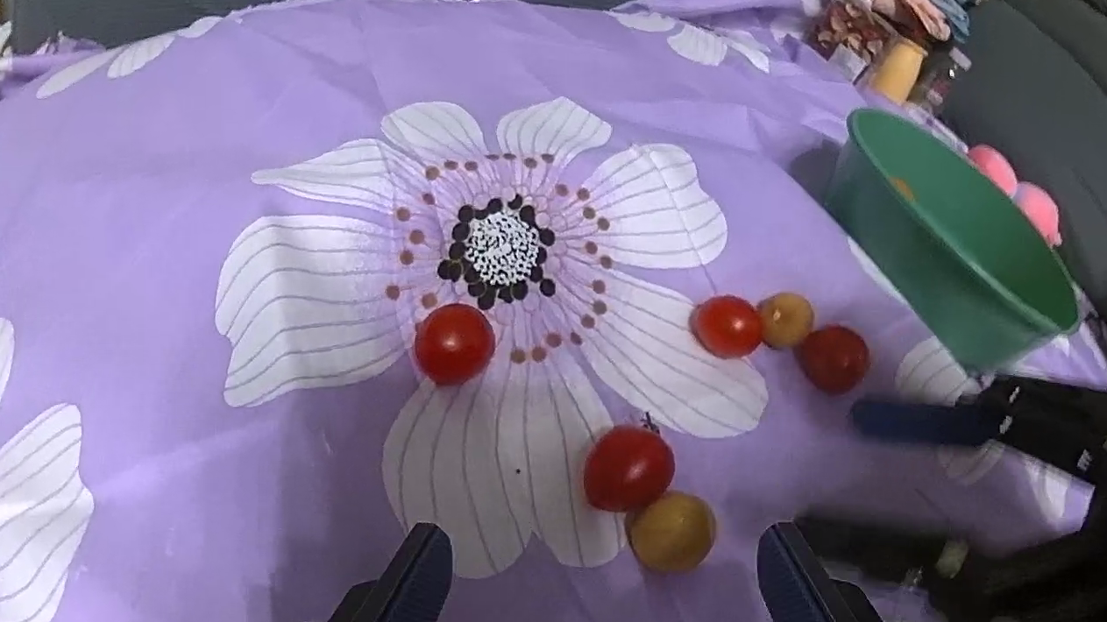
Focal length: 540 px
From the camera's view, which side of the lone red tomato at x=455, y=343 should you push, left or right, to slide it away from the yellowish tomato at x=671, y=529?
right
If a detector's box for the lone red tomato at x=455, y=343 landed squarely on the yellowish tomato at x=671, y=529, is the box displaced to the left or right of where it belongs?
right
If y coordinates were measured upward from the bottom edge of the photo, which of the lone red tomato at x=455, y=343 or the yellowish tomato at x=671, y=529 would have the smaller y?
the yellowish tomato
